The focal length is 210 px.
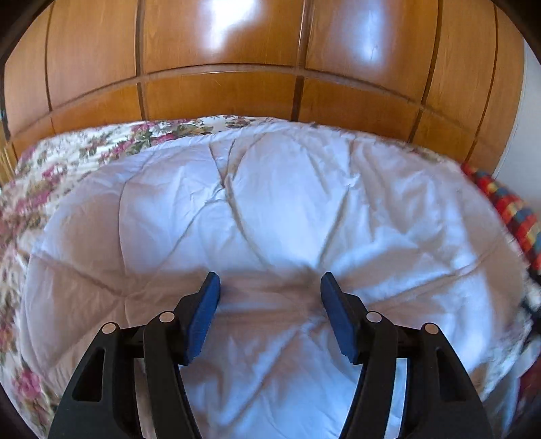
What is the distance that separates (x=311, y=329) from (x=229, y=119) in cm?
44.5

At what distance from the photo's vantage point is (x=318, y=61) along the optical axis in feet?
1.262

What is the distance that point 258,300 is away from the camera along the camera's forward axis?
10.4 centimetres

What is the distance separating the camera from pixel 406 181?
0.149 m

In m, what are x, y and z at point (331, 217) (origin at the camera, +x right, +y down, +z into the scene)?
(0.039, -0.002, 0.132)

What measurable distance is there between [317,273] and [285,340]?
0.043 meters

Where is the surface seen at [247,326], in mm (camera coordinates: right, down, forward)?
(-11, 53, 94)

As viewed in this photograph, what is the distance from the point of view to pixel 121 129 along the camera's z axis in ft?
1.257

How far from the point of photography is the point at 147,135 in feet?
1.163

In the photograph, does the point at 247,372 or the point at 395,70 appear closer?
the point at 247,372

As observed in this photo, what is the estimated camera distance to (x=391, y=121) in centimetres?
49.3

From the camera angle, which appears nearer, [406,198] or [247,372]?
[247,372]

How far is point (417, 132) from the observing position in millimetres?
514

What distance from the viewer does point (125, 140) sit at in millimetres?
352

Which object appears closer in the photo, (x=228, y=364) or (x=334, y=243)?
(x=228, y=364)

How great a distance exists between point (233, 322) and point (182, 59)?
0.531 meters

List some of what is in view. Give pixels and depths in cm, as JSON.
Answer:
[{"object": "white quilted cloth", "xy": [271, 209], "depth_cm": 13.0}]

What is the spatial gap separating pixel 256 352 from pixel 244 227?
72mm
